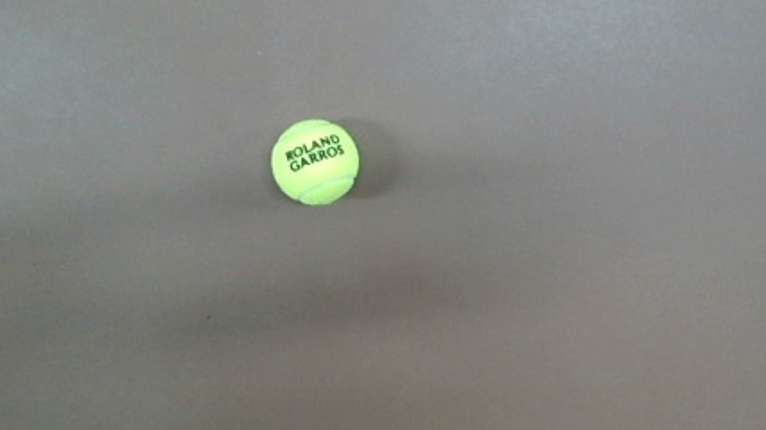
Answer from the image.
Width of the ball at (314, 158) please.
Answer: approx. 6.5 cm
